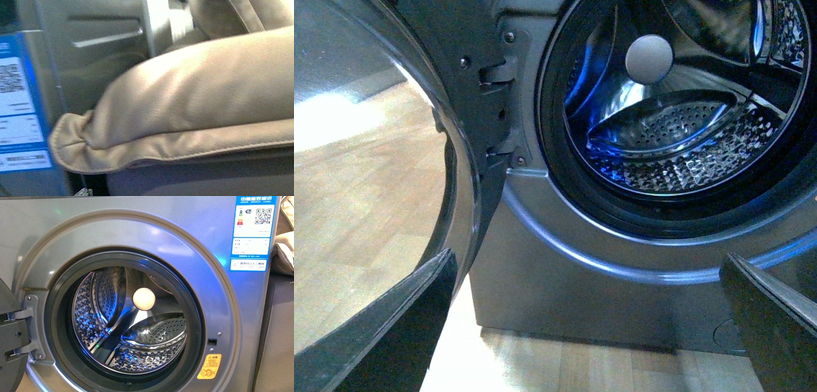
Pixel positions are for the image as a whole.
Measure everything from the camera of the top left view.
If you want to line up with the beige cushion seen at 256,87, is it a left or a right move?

Pretty sure it's right.

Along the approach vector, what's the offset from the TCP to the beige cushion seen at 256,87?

Still 7.4 inches.

